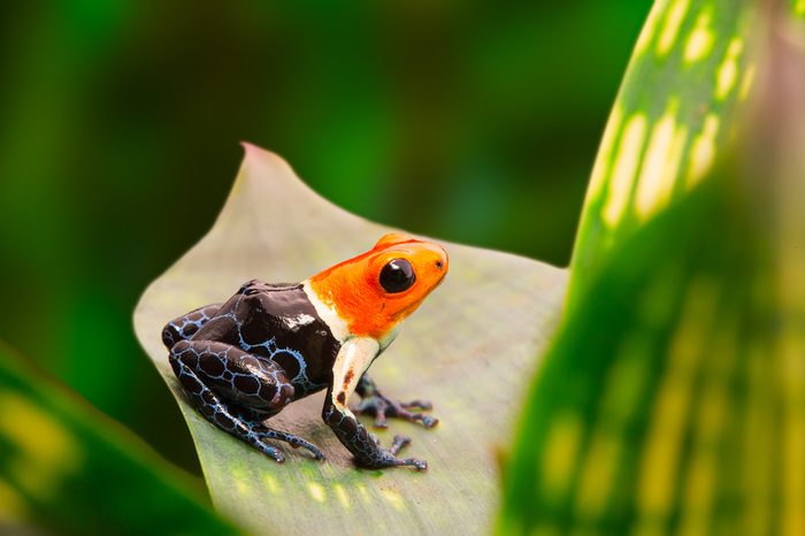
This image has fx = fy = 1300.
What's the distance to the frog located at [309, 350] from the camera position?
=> approximately 8.2 centimeters
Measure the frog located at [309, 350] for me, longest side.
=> approximately 1.8 centimeters
